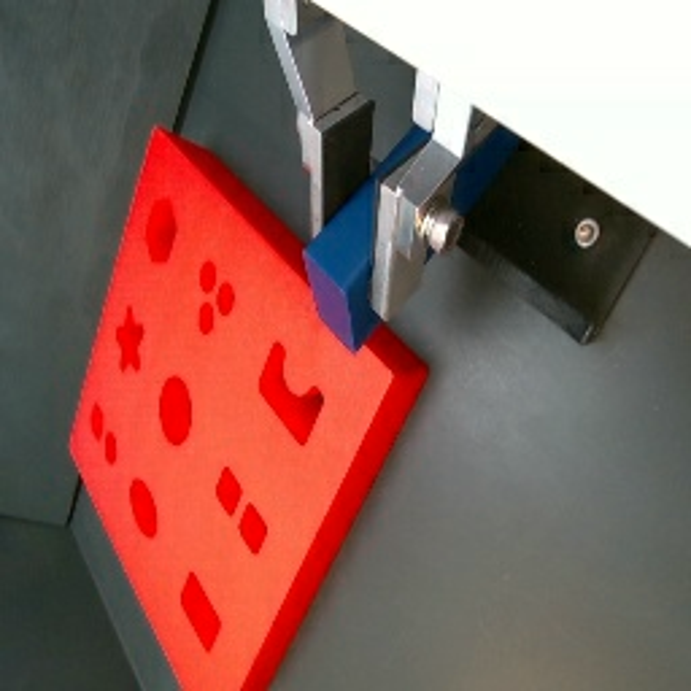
Tell me the depth offset from point 414,605 to point 179,292. I need it in centimeters. Round it.
Around 4 centimetres deeper.
Depth estimate for point 665,236, please. I need it in centimeters. Round it.
Roughly 18 centimetres from the viewpoint.
Give me the depth of point 319,325. I need it in centimeters. Round it.
Its depth is about 22 centimetres.
depth of point 643,476
I need it in centimeters. Round it.
Estimated at 19 centimetres.
Tell me how far into the scene point 311,360 sits, measured from the camera. I need it in centimeters. Round it.
That's 23 centimetres.
